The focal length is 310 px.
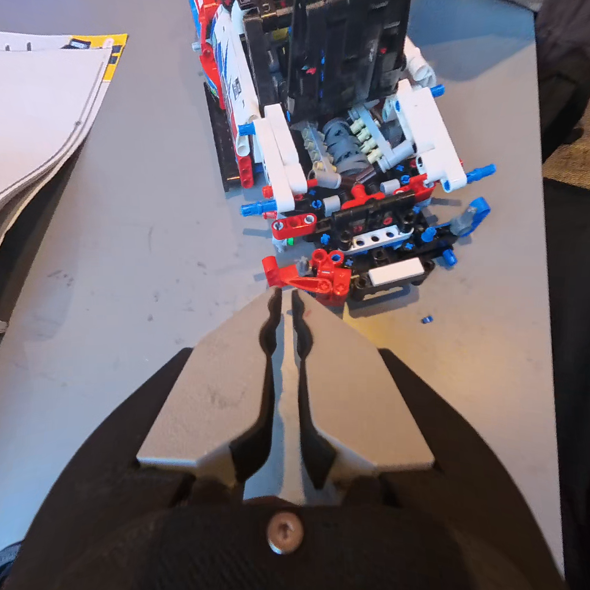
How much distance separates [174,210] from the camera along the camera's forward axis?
20.3cm

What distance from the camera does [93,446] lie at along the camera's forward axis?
63mm

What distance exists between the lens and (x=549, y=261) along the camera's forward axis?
0.881 feet

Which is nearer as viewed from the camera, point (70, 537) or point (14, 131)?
point (70, 537)

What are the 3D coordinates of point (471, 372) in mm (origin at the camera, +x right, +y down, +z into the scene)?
(88, 40, 152)

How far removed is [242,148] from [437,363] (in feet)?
0.515

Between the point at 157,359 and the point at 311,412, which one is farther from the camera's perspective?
the point at 157,359

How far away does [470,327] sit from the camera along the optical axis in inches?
6.36

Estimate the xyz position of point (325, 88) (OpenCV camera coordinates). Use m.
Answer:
(0.014, -0.095, 0.153)

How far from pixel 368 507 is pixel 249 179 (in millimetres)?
188

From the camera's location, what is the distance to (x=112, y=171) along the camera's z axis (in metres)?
0.218

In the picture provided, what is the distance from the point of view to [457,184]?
0.517 feet

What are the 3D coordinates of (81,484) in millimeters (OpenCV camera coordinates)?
(-42, 37, 56)

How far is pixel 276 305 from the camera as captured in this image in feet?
0.391

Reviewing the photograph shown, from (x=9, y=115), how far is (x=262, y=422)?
32.3 centimetres

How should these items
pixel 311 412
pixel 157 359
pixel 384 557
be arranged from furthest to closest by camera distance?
pixel 157 359, pixel 311 412, pixel 384 557

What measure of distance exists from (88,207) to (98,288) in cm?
6.3

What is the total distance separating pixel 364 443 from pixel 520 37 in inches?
12.48

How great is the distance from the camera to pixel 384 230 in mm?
162

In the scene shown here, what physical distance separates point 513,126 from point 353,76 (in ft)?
0.426

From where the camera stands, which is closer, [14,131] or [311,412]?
[311,412]

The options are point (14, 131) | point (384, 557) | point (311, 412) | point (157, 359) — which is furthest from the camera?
point (14, 131)

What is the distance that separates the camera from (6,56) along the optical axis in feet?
0.897
